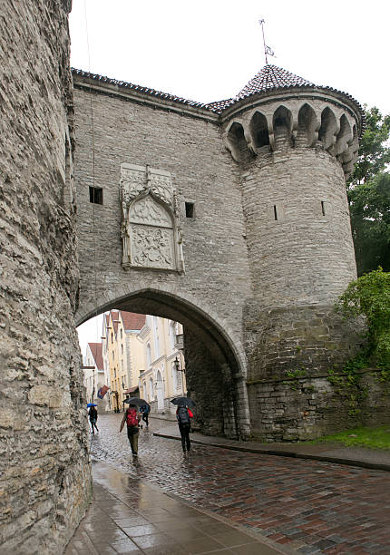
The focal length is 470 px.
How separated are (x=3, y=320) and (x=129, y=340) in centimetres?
3634

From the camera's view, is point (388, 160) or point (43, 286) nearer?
point (43, 286)

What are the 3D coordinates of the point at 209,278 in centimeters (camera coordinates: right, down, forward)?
(40, 4, 1332)

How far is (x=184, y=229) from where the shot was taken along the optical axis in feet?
43.7

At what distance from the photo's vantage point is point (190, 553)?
4051 millimetres

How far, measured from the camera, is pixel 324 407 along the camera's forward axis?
38.7 feet

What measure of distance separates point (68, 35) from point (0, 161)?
575 centimetres

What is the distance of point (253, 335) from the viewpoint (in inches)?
527

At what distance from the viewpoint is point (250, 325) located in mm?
13508

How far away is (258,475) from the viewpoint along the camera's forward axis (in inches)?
312

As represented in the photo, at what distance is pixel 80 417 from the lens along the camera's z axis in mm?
6055

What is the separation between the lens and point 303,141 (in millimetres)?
14359

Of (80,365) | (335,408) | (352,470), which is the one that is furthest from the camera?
(335,408)

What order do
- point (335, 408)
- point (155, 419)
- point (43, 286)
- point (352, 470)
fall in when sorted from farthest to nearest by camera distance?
1. point (155, 419)
2. point (335, 408)
3. point (352, 470)
4. point (43, 286)

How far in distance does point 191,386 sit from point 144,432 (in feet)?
13.1

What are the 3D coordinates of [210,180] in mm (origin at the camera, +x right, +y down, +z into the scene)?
(483, -2941, 14352)

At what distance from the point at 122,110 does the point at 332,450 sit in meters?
10.4

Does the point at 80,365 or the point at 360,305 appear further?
the point at 360,305

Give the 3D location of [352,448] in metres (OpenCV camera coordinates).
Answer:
(3.34, 3.63, 10.01)

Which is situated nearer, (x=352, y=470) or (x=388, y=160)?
(x=352, y=470)

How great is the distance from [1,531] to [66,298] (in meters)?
3.35

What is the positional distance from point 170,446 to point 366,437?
5465mm

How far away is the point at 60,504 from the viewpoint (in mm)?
4250
